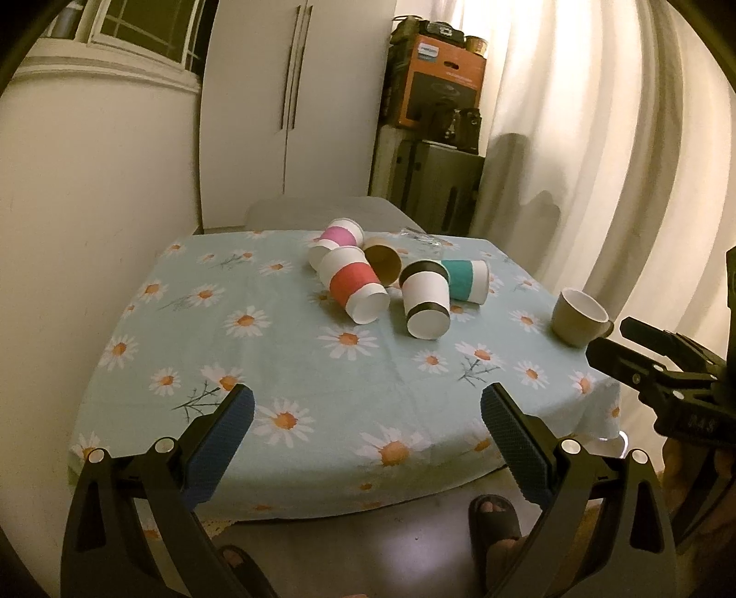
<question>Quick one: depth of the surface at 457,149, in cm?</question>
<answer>110.5cm</answer>
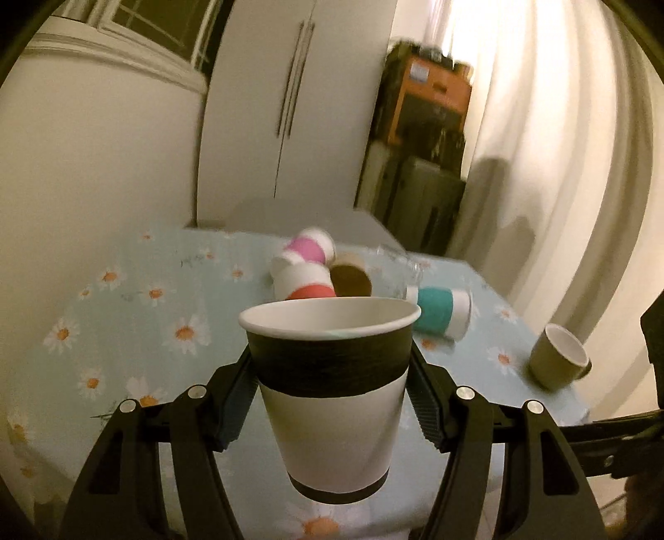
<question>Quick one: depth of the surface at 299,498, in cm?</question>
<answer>13.6cm</answer>
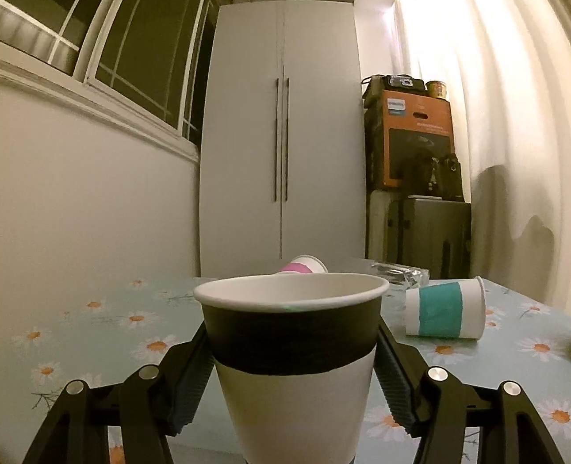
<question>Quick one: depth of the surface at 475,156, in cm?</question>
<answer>96.7cm</answer>
